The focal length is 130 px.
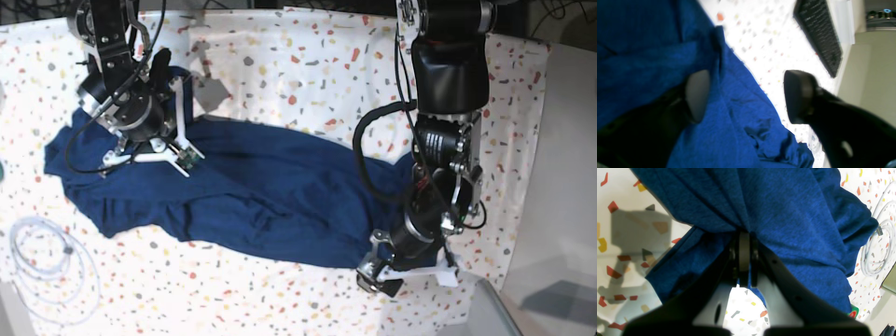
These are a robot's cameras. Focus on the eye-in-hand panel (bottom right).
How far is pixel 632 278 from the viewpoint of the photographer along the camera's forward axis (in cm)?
12.2

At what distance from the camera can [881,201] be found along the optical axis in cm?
23.1

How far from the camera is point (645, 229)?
11.5cm

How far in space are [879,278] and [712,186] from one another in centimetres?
44.2

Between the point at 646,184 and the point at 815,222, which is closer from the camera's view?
the point at 646,184

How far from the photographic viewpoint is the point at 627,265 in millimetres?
118

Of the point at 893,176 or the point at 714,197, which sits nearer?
the point at 714,197

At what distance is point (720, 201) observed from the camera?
10.8 centimetres

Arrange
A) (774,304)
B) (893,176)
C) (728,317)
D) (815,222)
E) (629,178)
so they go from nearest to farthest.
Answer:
(774,304)
(629,178)
(815,222)
(728,317)
(893,176)

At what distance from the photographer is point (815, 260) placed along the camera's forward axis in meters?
0.143

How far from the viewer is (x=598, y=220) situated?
0.332 ft

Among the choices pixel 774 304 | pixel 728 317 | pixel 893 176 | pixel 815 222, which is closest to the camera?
pixel 774 304

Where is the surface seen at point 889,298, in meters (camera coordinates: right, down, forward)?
(0.446, 0.144, 0.391)

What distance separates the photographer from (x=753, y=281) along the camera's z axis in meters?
0.097

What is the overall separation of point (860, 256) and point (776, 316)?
11.19 inches

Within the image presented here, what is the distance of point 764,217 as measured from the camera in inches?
4.66

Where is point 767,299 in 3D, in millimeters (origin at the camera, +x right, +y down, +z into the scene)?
(14, 32, 85)

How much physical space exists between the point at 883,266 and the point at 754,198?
39.2 centimetres

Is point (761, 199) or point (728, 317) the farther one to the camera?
point (728, 317)

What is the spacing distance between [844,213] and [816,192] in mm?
67

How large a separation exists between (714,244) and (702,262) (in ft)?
0.070

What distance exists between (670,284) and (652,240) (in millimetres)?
44

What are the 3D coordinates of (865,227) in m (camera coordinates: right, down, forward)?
(0.161, -0.034, 0.171)
